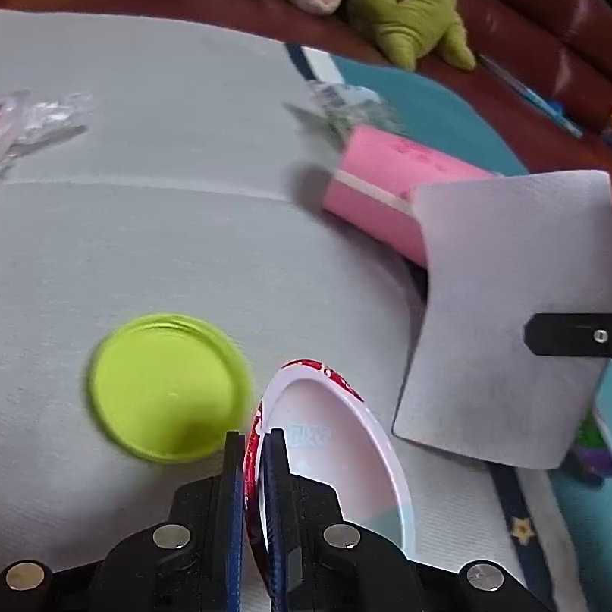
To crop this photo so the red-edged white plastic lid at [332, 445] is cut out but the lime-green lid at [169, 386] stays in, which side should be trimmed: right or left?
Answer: right
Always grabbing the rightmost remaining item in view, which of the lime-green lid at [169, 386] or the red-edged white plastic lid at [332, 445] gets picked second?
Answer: the lime-green lid
